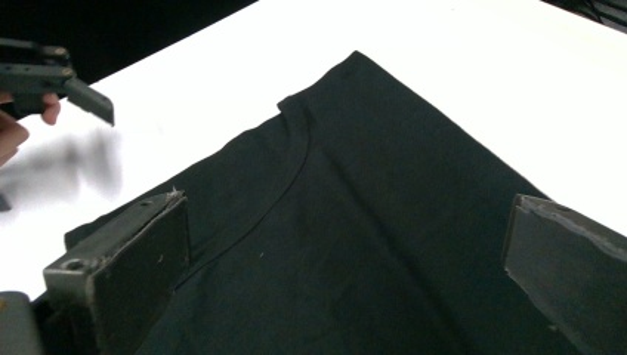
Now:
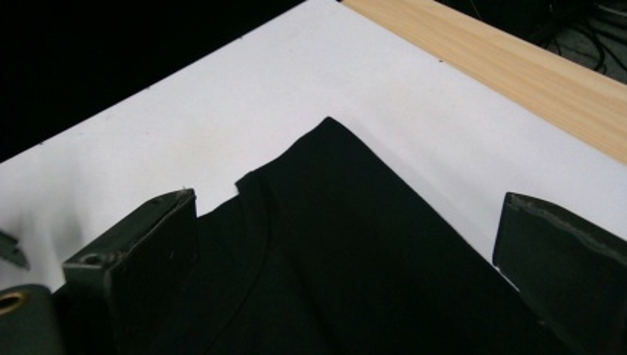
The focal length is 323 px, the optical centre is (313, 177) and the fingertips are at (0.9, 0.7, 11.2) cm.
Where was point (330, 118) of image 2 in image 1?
[357, 51]
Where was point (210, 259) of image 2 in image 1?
[259, 160]
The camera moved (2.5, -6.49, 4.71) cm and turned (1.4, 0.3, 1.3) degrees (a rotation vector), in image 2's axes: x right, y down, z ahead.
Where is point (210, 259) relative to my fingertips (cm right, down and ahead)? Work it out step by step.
Match in image 1: (259, 160)
Lens distortion: small
With the camera's turn undone = (259, 160) rotated by (-1.4, -0.3, -1.3) degrees = (257, 169)
Disparity in y = 169 - 259 = -90 px
Pixels from centre = 169 - 177 = -8 px
Depth = (focal length * move down - pixels from centre * move ahead) / disparity = (323 * (-6.49) - (-8) * 4.71) / (-90) = (-2096.27 - (-37.68)) / (-90) = -2058.59 / (-90) = 22.9 cm
Right of the camera = (x - centre x) * depth / focal length = (210 - 313) * 22.9 / 323 = -7.3 cm
Down from the camera = (y - centre y) * depth / focal length = (259 - 177) * 22.9 / 323 = 5.8 cm
Offset = (right, down, depth) - fingertips = (-7.3, 5.8, 22.9) - (0.9, 0.7, 11.2) = (-8.2, 5.1, 11.7) cm
Is that point where the fingertips would close? no
